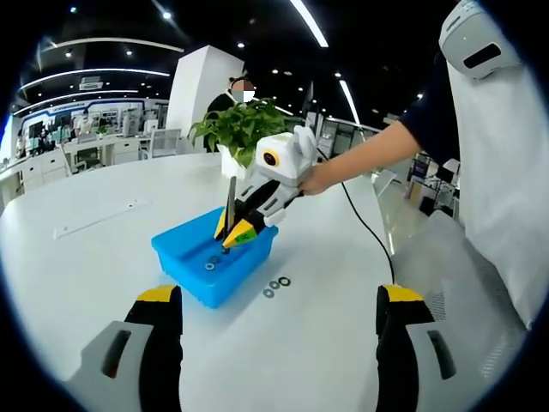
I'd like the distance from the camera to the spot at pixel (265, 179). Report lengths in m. 0.285 m.
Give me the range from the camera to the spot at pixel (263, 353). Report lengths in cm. Somewhere near 14.3 cm.
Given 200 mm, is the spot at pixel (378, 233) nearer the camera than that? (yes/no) no
